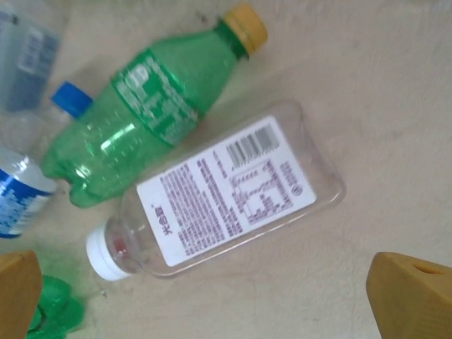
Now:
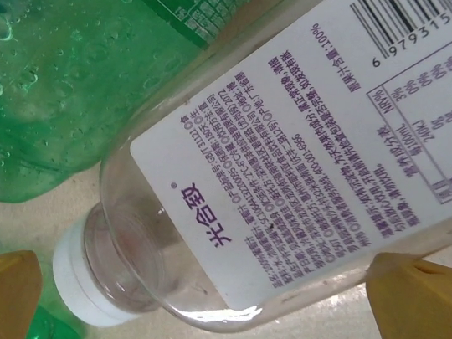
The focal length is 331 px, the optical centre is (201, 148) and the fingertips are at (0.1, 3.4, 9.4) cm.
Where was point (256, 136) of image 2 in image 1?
[188, 189]
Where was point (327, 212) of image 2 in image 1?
[211, 224]
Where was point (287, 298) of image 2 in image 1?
[191, 260]
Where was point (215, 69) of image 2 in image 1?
[176, 161]
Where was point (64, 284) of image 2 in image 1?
[93, 255]
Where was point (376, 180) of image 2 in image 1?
[230, 213]
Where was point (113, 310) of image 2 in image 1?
[117, 270]
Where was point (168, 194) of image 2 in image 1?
[149, 210]
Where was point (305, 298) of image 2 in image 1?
[199, 261]
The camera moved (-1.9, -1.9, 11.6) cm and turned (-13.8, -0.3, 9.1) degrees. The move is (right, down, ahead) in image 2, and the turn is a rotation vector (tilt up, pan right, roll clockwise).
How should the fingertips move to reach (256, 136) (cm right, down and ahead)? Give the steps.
In image 1: (188, 189)
Lens distortion: small
With the camera's turn undone = (188, 189) rotated by (13.8, 0.3, -9.1) degrees = (190, 111)
Shift in x = 190 - 256 = -66 px
Pixels from centre = 190 - 201 = -11 px
Depth = (focal length * move right - pixels from centre * move ahead) / shift = (331 * (-1.9) - (-11) * 11.6) / (-66) = (-628.9 - (-127.6)) / (-66) = -501.3 / (-66) = 7.6 cm
Right of the camera = (x - centre x) * depth / focal length = (256 - 201) * 7.6 / 331 = 1.3 cm
Down from the camera = (y - centre y) * depth / focal length = (136 - 148) * 7.6 / 331 = -0.3 cm
From the fingertips = (right, down, depth) - fingertips = (1.3, -0.3, 7.6) - (0.1, 3.4, 9.4) = (1.2, -3.7, -1.8) cm
If I closed now, would that point be between the fingertips? no
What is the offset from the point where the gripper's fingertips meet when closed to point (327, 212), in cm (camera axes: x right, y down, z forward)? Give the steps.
In image 1: (211, 224)
Lens distortion: small
With the camera's turn undone = (211, 224) rotated by (13.8, 0.3, -9.1) degrees = (218, 141)
Shift in x = 218 - 327 = -109 px
Pixels from centre = 218 - 201 = 17 px
Depth = (focal length * move right - pixels from centre * move ahead) / shift = (331 * (-1.9) - 17 * 11.6) / (-109) = (-628.9 - 197.2) / (-109) = -826.1 / (-109) = 7.6 cm
Right of the camera = (x - centre x) * depth / focal length = (327 - 201) * 7.6 / 331 = 2.9 cm
Down from the camera = (y - centre y) * depth / focal length = (212 - 148) * 7.6 / 331 = 1.5 cm
From the fingertips = (right, down, depth) - fingertips = (2.9, 1.5, 7.6) - (0.1, 3.4, 9.4) = (2.8, -1.9, -1.8) cm
If I closed now, would that point be between the fingertips? no
